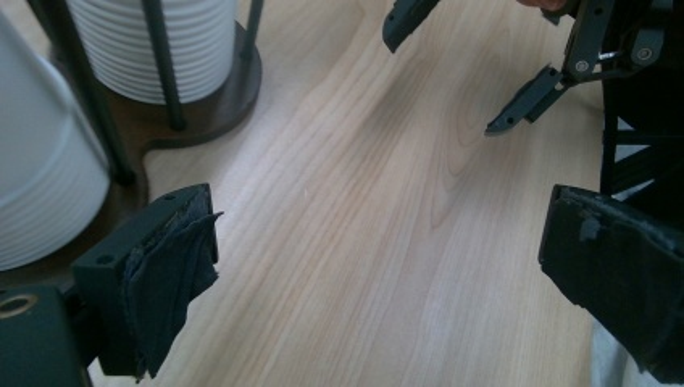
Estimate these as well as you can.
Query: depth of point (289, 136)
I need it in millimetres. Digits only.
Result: 214
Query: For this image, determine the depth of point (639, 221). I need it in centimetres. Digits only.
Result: 6.8
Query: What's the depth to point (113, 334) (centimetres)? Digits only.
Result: 6.1
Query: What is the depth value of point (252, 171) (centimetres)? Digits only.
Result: 19.6
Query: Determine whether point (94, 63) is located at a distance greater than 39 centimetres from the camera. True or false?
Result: false
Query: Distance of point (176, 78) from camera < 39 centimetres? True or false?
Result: true
